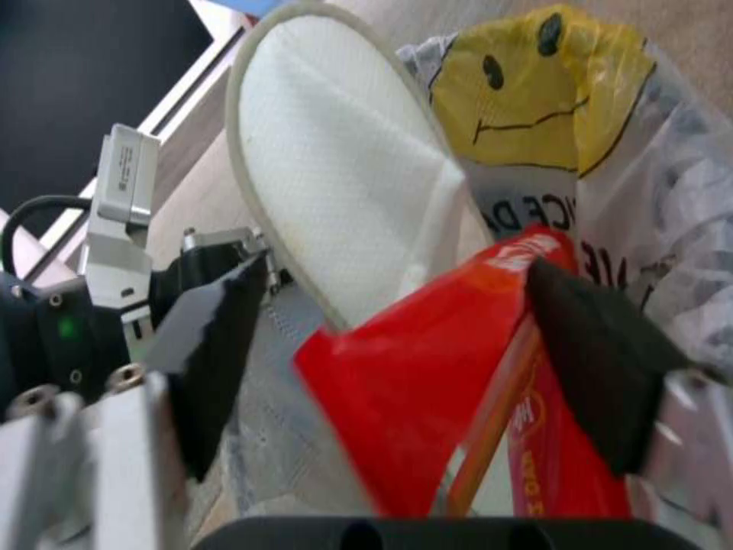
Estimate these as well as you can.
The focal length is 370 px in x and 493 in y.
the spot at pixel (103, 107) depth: 14 feet
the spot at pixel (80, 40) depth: 13 feet
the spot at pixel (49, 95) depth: 13 feet
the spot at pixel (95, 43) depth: 13 feet
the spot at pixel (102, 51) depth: 13 feet
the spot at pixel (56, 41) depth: 13 feet
